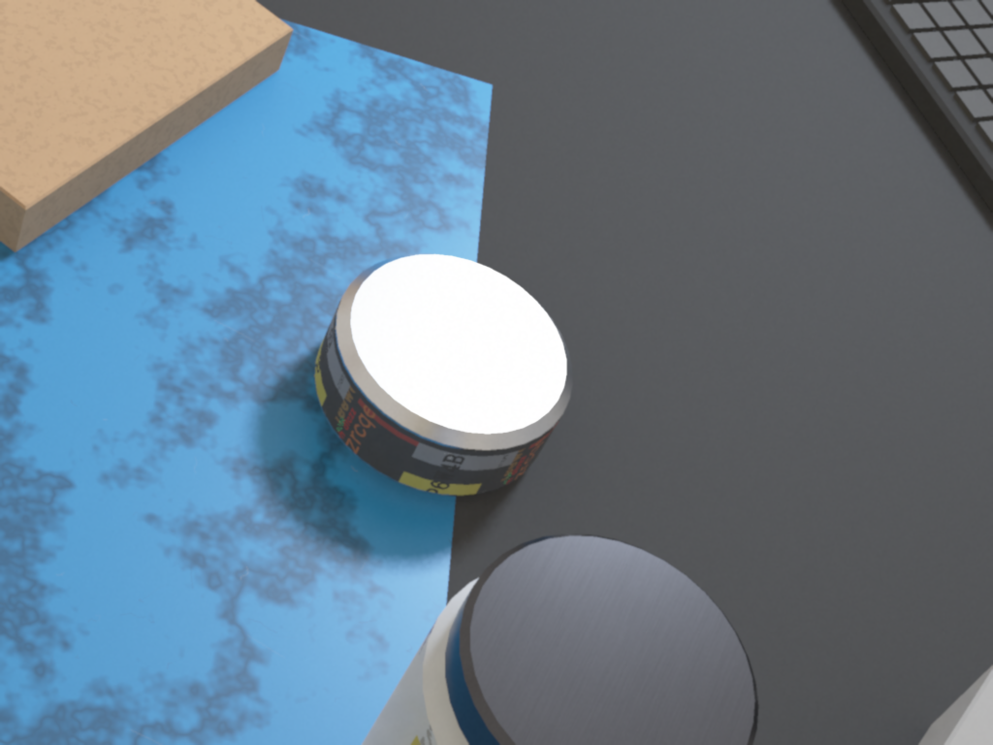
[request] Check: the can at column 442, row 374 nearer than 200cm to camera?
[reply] yes
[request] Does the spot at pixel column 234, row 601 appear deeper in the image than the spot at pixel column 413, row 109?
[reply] no
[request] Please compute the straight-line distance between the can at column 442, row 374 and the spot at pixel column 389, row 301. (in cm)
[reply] around 3.3cm
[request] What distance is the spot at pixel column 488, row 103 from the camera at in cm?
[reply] around 81.0cm
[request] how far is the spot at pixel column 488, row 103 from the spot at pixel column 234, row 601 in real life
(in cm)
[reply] around 27.4cm
